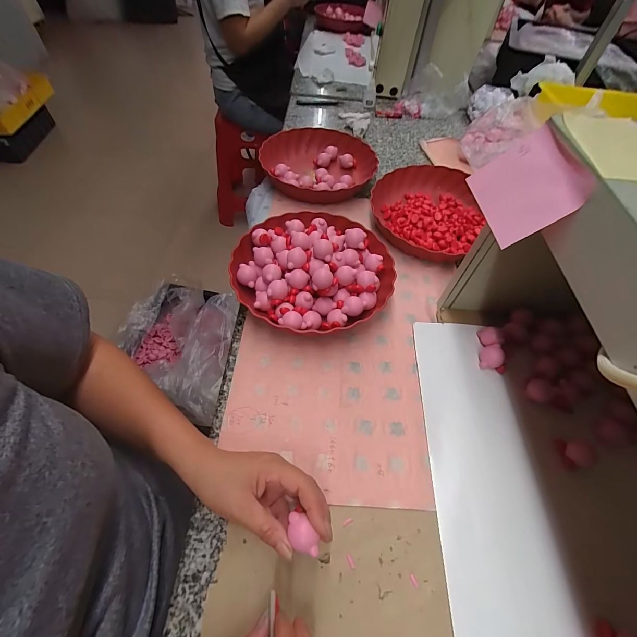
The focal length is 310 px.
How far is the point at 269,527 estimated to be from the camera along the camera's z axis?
0.891 ft

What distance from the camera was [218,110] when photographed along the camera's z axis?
141.2cm

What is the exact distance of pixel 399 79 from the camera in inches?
34.39

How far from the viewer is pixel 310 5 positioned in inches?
45.81

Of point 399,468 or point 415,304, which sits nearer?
point 399,468

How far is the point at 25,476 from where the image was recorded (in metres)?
0.192

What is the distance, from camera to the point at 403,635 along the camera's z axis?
0.277m

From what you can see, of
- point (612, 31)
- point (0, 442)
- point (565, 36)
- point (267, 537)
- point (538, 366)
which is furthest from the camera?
point (565, 36)

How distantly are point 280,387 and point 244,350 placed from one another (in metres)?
0.075

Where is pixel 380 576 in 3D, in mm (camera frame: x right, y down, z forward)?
(61, 253, 300)

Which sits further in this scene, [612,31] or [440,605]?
[612,31]

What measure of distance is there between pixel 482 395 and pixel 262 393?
0.939ft

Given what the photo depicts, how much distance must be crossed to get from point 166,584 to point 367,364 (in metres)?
0.319

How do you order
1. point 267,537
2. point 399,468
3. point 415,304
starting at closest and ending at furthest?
point 267,537 → point 399,468 → point 415,304

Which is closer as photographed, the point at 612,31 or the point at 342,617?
the point at 342,617

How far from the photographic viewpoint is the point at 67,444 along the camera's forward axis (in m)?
0.222

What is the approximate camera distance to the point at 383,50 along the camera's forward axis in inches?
30.52

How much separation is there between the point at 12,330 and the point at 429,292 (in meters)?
0.501

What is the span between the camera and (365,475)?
35.0 cm

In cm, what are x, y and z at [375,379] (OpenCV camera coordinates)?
(7.7, 8.2, 41.6)

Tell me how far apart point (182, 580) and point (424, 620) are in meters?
0.230

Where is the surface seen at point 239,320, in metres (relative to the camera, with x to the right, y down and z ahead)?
(-0.119, 0.004, 0.460)

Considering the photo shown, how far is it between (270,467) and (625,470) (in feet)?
1.374
